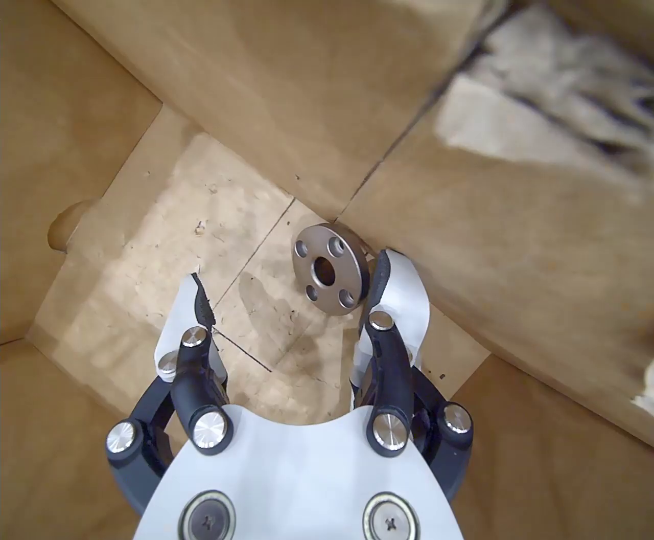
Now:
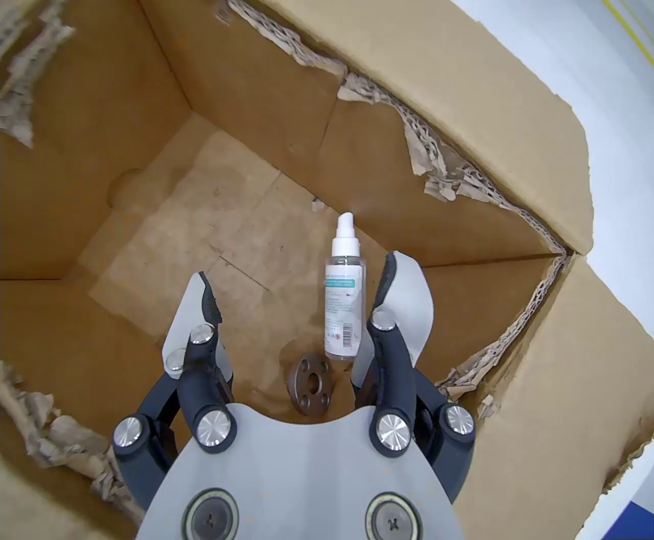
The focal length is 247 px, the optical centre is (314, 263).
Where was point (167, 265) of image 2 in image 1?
[138, 330]
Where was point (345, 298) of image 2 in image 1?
hidden
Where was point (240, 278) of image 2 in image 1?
[233, 353]
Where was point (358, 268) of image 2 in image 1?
hidden
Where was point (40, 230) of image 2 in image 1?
out of view
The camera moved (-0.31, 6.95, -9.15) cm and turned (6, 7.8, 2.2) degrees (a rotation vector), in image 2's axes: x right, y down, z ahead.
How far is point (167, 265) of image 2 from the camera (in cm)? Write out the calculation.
Match in image 1: (138, 330)
Lens distortion: small
Corrected for the turn = (138, 330) rotated by (-6, -7.8, -2.2) degrees = (77, 377)
Disparity in y = 377 - 265 = 112 px
Pixels from centre = 377 - 263 = 114 px
Depth = (focal length · move down - pixels from centre · move ahead) / disparity = (247 · 6.95 - 114 · (-9.15)) / 112 = (1716.65 - (-1043.1)) / 112 = 2759.75 / 112 = 24.6 cm
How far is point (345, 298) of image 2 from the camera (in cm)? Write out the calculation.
Match in image 1: hidden, so can't triangulate
Depth by eye ≈ 22.0 cm
